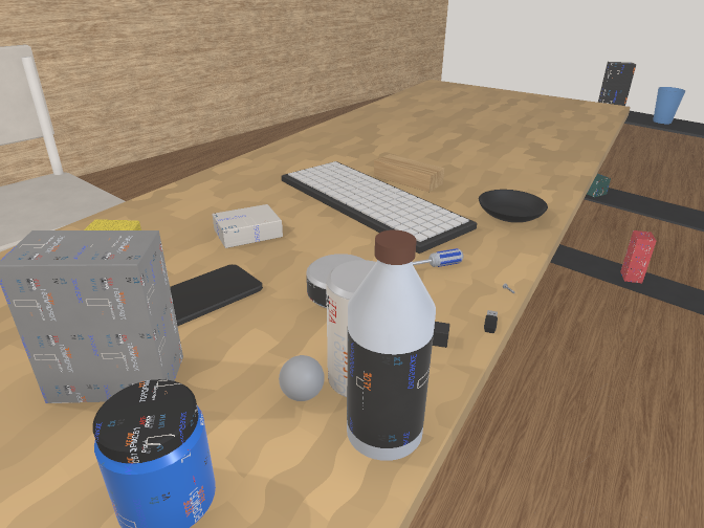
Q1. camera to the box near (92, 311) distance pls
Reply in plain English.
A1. The z-distance from the camera to the box near (92, 311) is 45.7 cm.

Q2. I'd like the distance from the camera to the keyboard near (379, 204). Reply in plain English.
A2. The depth of the keyboard near (379, 204) is 87.2 cm.

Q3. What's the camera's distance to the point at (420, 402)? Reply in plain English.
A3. The point at (420, 402) has a depth from the camera of 43.3 cm.

